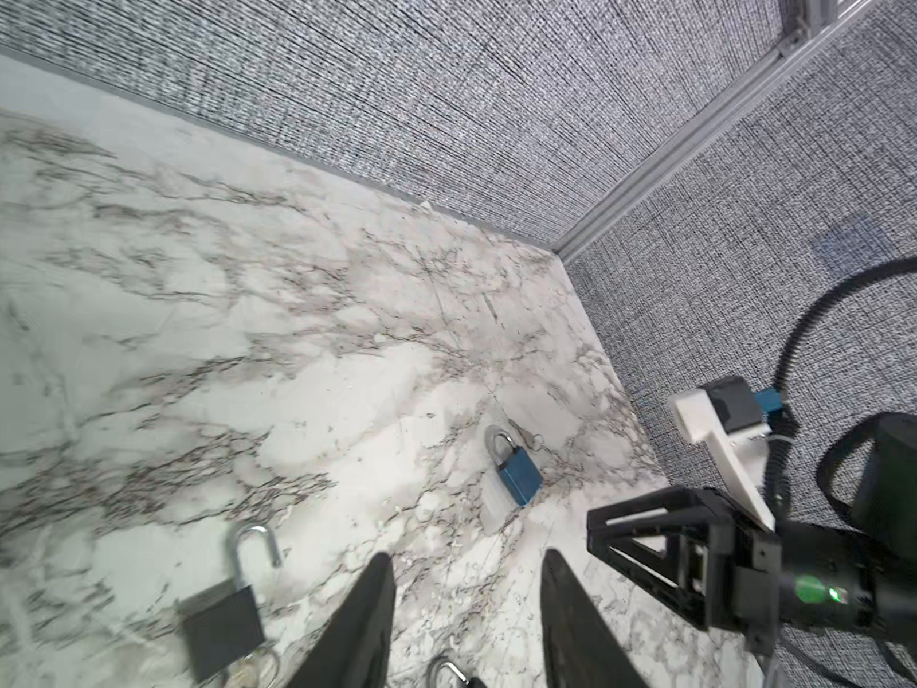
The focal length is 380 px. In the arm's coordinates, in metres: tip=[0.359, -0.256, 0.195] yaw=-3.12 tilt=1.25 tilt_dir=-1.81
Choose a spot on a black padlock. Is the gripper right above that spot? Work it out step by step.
Black padlock: at (225, 634)
Spot straight below the gripper: (246, 641)
Gap right in the picture ≈ -0.011 m
Gap up in the picture ≈ 0.002 m
Picture right, in the arm's axes = (cos(yaw), sin(yaw)) = (cos(-3.12), sin(-3.12)) = (-1.000, -0.022)
Picture up, in the arm's axes = (-sin(yaw), cos(yaw)) = (0.022, -1.000)
Move = gap right × picture right + gap up × picture up = -0.011 × (-1.000, -0.022) + 0.002 × (0.022, -1.000) = (0.011, -0.002) m
New position = tip + move = (0.359, -0.256) + (0.011, -0.002) = (0.370, -0.258) m
Distance to move = √(0.011² + (-0.002)²) = 0.011 m
Lined up (within 0.02 m)? 0.011 < 0.02, so yes
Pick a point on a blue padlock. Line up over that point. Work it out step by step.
Blue padlock: at (519, 474)
Spot straight below the gripper: (246, 641)
Gap right in the picture ≈ 0.211 m
Gap up in the picture ≈ 0.137 m
Picture right, in the arm's axes = (cos(yaw), sin(yaw)) = (cos(-3.12), sin(-3.12)) = (-1.000, -0.022)
Picture up, in the arm's axes = (-sin(yaw), cos(yaw)) = (0.022, -1.000)
Move = gap right × picture right + gap up × picture up = 0.211 × (-1.000, -0.022) + 0.137 × (0.022, -1.000) = (-0.208, -0.142) m
New position = tip + move = (0.359, -0.256) + (-0.208, -0.142) = (0.151, -0.398) m
Distance to move = √((-0.208)² + (-0.142)²) = 0.252 m
Already lined up (within 0.02 m)? 0.252 ≥ 0.02, so no
